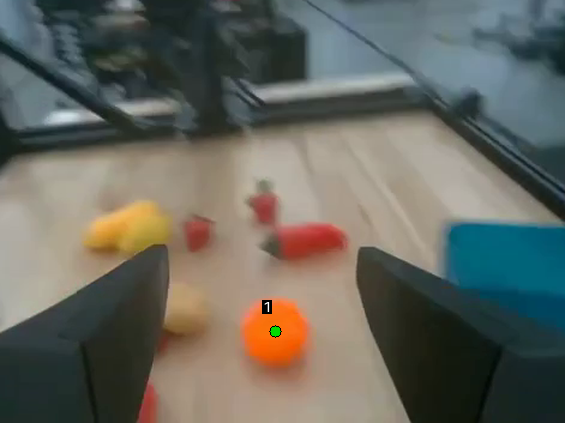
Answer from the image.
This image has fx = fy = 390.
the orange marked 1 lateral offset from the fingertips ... 0.023m to the right.
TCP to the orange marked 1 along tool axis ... 0.139m.
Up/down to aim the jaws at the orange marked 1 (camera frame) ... Down.
